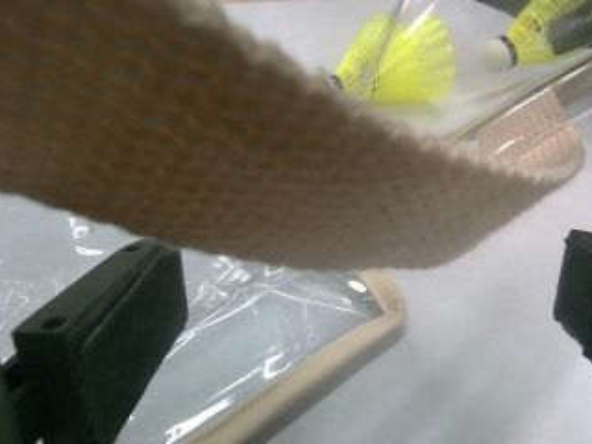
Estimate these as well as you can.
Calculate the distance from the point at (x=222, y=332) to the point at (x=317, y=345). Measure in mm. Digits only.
36
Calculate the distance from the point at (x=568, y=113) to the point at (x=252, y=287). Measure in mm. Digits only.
128
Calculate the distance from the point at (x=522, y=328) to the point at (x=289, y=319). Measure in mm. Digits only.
105
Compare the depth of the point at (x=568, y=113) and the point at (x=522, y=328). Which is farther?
point at (x=522, y=328)
